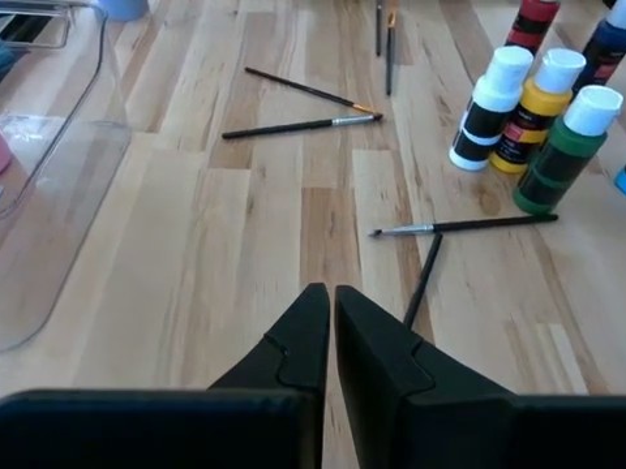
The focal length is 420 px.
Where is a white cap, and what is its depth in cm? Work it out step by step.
Position in the image: (592, 112)
Endpoints: (576, 99), (612, 122)
Size in pixels = √((612 - 576)² + (122 - 99)²) = 43 px
Real size ≈ 2.7 cm
Distance from the camera = focal length · real size / size in pixels = 420 · 2.7 / 43 = 26.4 cm
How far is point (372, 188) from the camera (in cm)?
35.1
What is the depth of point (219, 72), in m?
0.45
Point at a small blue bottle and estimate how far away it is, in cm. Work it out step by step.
Position in the image: (616, 34)
Endpoints: (593, 33), (623, 54)
Size in pixels = √((623 - 593)² + (54 - 33)²) = 37 px
Real size ≈ 3.2 cm
Distance from the camera = focal length · real size / size in pixels = 420 · 3.2 / 37 = 36.3 cm
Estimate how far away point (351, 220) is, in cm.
33.0
